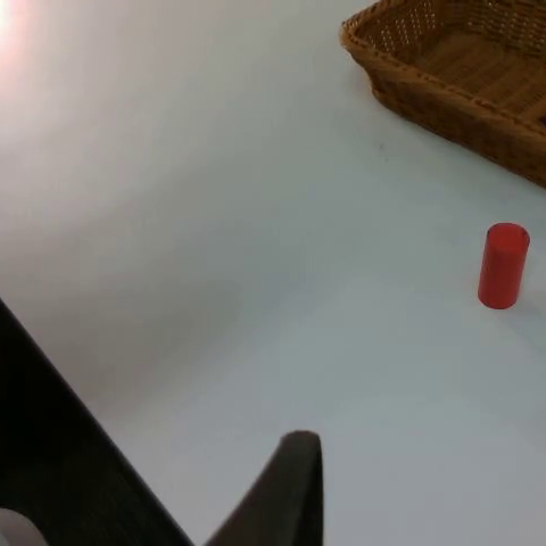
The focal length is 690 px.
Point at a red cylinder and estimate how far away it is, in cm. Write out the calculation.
Pixel: (507, 239)
Opposite edges: (483, 262), (522, 269)
Span in pixels = sqrt((522 - 483)^2 + (269 - 262)^2) = 40 px
True span ≈ 2.7 cm
Depth = focal length * true span / span in pixels = 690 * 2.7 / 40 = 46.6 cm
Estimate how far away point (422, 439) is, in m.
0.436
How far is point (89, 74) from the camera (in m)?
0.731
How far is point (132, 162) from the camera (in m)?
0.631
